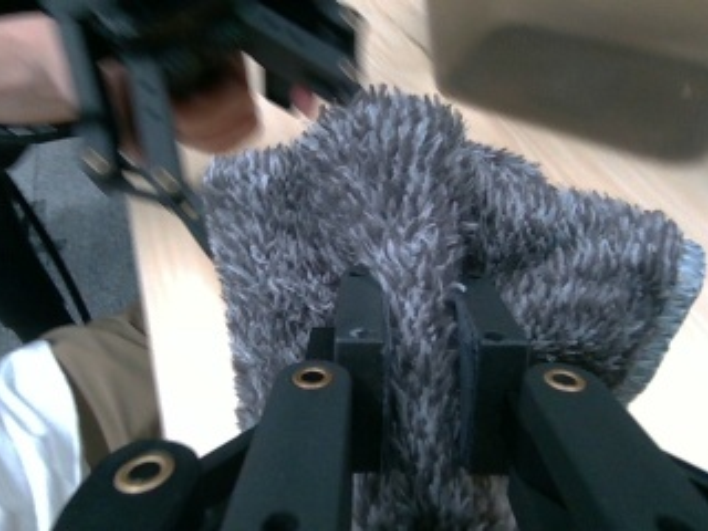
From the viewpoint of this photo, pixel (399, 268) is 3.5 in away.
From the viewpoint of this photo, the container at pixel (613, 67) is 10.7 in away.
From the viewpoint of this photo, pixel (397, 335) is 3.3 in away.
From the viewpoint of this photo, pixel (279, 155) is 4.0 in away.
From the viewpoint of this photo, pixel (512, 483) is 3.0 in away.
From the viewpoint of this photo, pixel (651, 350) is 3.8 in away.
